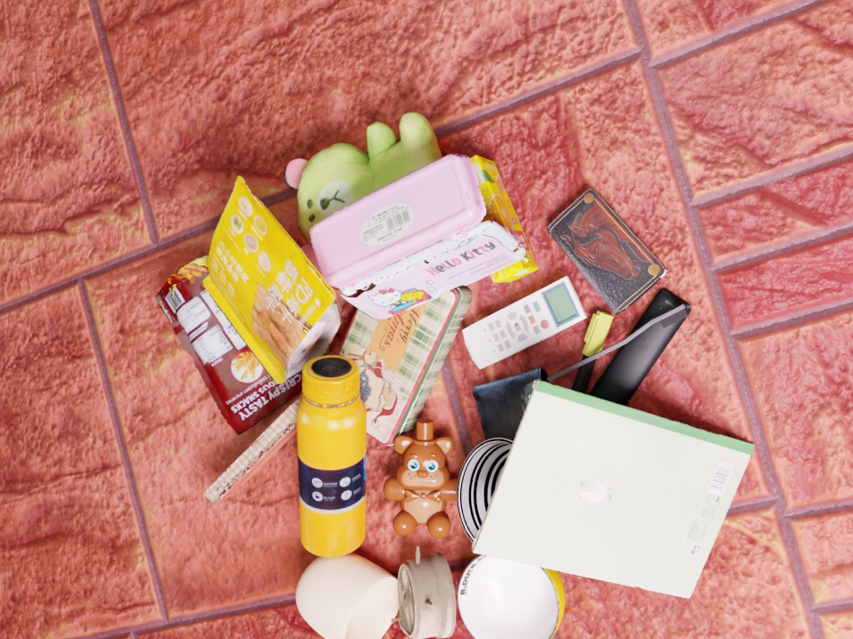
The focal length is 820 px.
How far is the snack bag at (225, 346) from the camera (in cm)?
101.1
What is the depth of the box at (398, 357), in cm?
94.5
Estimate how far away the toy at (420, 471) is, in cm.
92.5
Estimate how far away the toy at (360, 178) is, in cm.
92.1
